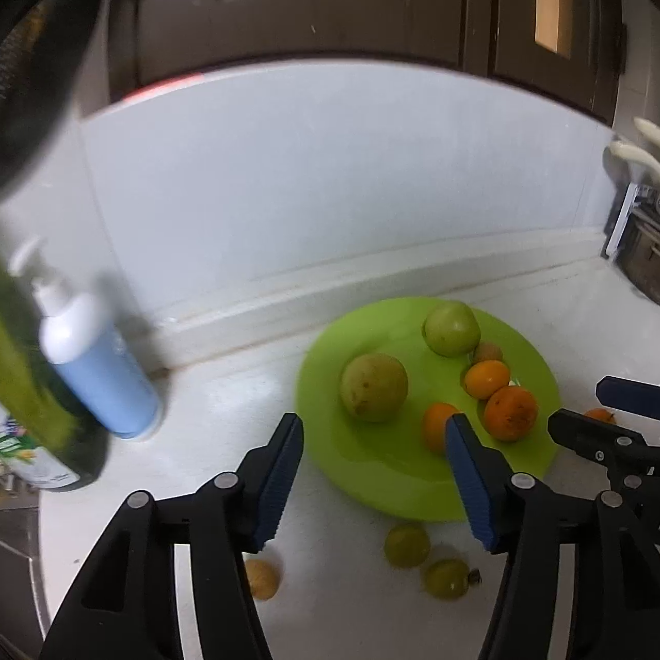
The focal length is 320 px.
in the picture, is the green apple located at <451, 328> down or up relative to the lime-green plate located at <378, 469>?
up
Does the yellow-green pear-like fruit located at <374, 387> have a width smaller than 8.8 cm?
yes
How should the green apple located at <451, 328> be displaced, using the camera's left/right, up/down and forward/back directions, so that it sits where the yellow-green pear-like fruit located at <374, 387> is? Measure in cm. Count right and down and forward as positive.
-6.6, 4.1, -5.3
